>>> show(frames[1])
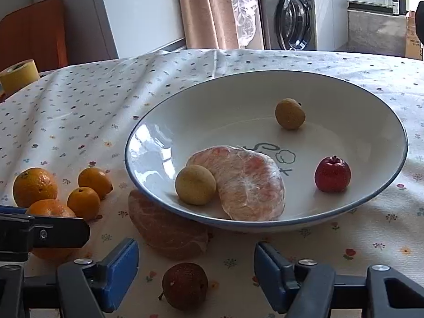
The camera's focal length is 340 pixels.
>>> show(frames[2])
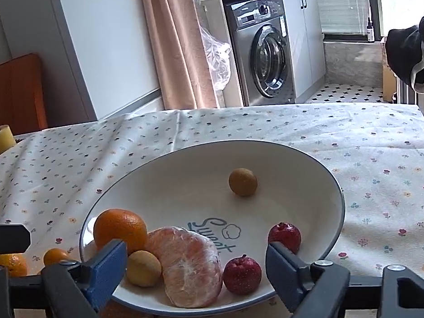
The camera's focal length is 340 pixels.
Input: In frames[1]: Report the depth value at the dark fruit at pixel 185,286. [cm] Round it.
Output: About 16 centimetres from the camera.
